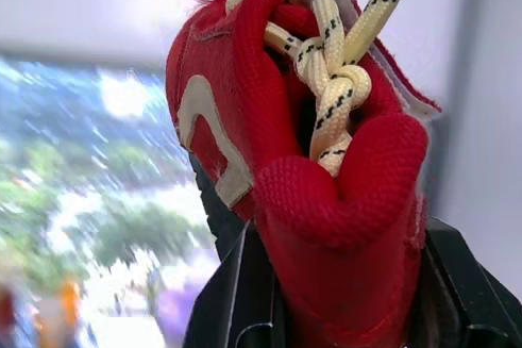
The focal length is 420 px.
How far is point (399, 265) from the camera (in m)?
0.066
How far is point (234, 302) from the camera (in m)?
0.067
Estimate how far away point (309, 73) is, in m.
0.069
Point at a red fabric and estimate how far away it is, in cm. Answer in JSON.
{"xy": [343, 249], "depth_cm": 5.7}
